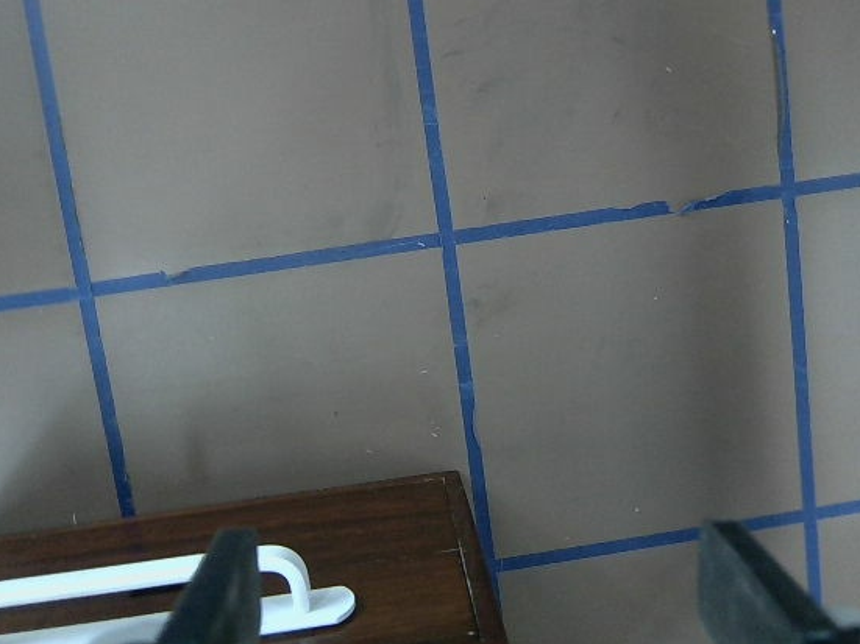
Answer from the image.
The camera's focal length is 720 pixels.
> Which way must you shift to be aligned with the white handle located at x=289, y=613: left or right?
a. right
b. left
b
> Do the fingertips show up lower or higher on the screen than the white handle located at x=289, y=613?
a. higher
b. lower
a
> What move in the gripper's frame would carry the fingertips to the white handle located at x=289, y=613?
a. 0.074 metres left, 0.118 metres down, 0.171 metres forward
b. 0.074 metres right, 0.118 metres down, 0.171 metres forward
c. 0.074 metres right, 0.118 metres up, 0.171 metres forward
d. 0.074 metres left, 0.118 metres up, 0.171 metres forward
a
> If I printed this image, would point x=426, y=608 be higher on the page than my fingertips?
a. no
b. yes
a
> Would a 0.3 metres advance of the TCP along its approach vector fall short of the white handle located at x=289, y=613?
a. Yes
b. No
b
